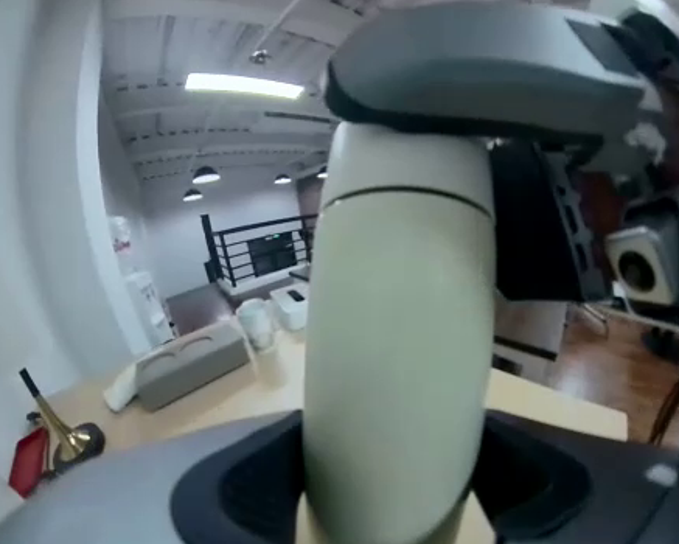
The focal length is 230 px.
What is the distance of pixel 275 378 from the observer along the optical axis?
443 mm

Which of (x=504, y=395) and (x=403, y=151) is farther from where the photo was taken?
(x=504, y=395)

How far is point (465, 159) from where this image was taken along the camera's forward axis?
0.207ft

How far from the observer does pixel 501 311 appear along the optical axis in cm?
53.5

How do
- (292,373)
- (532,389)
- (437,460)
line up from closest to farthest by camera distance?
(437,460) → (532,389) → (292,373)

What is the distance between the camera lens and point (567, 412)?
212 millimetres

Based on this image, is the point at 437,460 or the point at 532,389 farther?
the point at 532,389

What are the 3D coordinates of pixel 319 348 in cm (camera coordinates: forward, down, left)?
(6.9, 2.3, 0.7)

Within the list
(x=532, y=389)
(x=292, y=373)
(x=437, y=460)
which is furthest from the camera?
(x=292, y=373)

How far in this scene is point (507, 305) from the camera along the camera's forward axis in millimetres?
561

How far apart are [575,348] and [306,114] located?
4.594 metres

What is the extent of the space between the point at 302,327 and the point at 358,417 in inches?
23.14

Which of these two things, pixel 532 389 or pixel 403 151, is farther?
pixel 532 389

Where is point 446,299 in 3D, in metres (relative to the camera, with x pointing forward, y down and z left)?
(0.057, 0.007, -0.028)

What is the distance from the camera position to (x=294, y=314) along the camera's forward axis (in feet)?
2.003

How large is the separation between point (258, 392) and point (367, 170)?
45.7cm

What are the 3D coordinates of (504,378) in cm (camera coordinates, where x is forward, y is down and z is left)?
(32.0, 18.6, -28.7)

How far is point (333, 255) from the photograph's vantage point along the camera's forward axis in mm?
69

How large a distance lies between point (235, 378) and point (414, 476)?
499 mm

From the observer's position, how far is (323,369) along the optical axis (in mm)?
67

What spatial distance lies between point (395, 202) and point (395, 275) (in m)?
0.020

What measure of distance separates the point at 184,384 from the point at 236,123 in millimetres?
4810

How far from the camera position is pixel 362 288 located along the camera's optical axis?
2.42 inches
